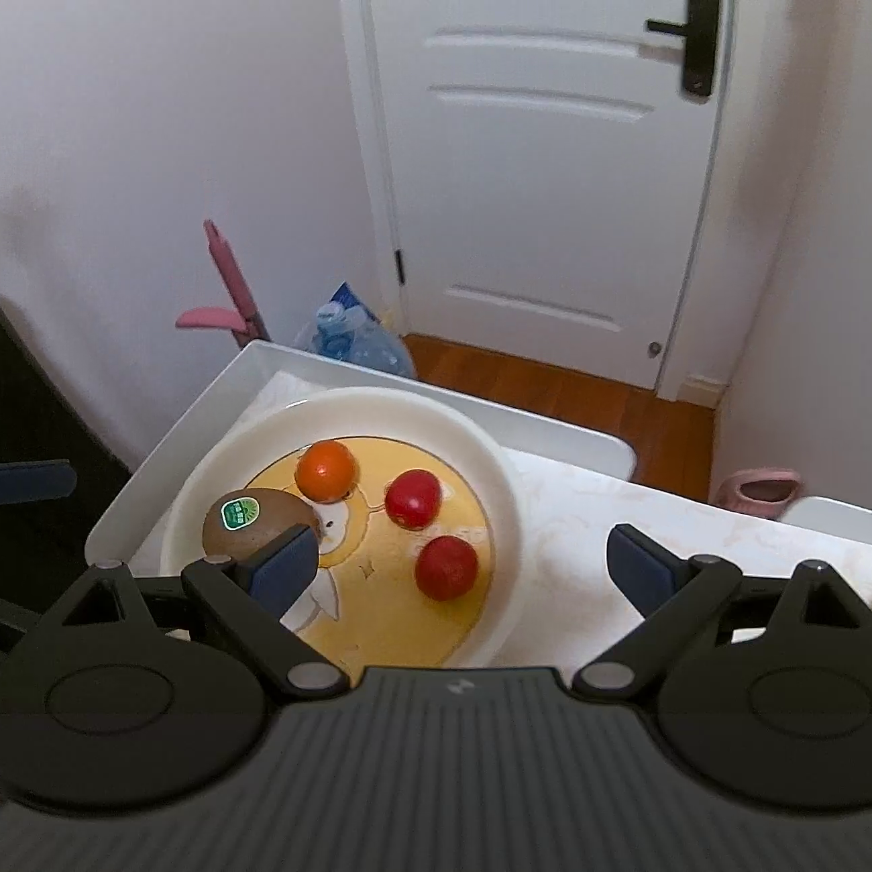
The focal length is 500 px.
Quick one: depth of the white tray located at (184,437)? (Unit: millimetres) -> 294 millimetres
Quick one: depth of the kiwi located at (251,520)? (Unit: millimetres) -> 237 millimetres
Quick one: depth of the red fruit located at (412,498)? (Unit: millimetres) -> 261 millimetres
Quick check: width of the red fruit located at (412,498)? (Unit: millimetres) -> 31 millimetres
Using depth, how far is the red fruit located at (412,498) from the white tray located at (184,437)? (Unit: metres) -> 0.162 metres
